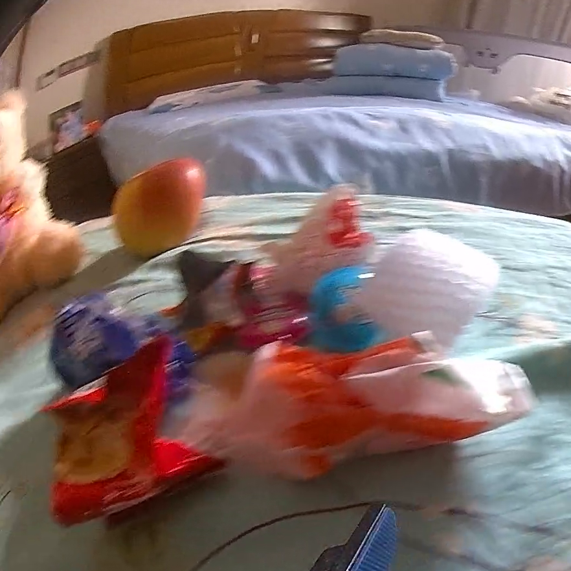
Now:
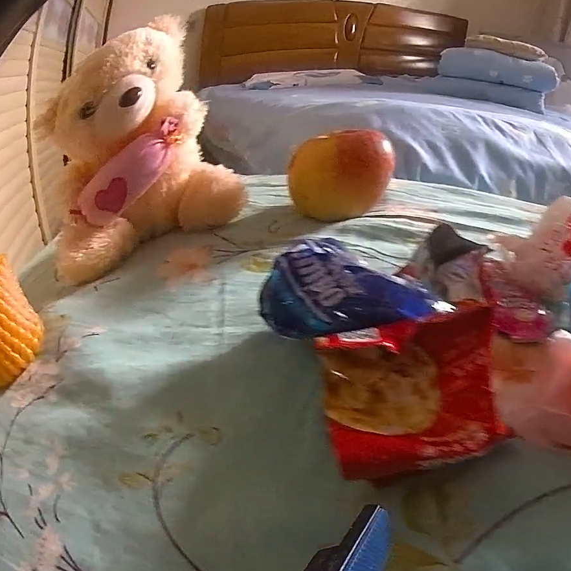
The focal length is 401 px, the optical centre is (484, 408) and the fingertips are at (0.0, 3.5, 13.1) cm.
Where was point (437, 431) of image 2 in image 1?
[125, 475]
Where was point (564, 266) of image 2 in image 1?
[325, 262]
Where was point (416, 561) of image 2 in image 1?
out of view
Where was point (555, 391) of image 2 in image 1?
[246, 415]
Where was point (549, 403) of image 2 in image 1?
[242, 428]
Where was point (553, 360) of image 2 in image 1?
[249, 378]
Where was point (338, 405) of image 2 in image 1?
[66, 458]
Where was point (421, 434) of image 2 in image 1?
[111, 480]
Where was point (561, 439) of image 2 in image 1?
[268, 466]
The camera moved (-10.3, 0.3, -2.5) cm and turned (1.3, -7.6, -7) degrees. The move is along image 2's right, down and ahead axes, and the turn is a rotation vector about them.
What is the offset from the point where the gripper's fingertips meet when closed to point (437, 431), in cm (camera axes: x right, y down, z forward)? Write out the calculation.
Match in image 1: (125, 475)
Lens distortion: too large to triangulate
Estimated depth ≈ 13.8 cm
Right of the camera = (x - centre x) * depth / focal length = (437 - 484) * 13.8 / 401 = -1.6 cm
Down from the camera = (y - centre y) * depth / focal length = (431 - 408) * 13.8 / 401 = 0.8 cm
Offset = (right, down, depth) - fingertips = (-1.6, 0.8, 13.8) - (0.0, 3.5, 13.1) = (-1.6, -2.7, 0.7) cm
Between the fingers? no
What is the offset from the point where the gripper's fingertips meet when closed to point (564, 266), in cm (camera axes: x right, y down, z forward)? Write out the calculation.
Match in image 1: (325, 262)
Lens distortion: too large to triangulate
Estimated depth ≈ 24.3 cm
Right of the camera ≈ 5.1 cm
Down from the camera ≈ -9.2 cm
Offset = (right, down, depth) - fingertips = (5.1, -9.2, 24.3) - (0.0, 3.5, 13.1) = (5.1, -12.7, 11.2) cm
Between the fingers? no
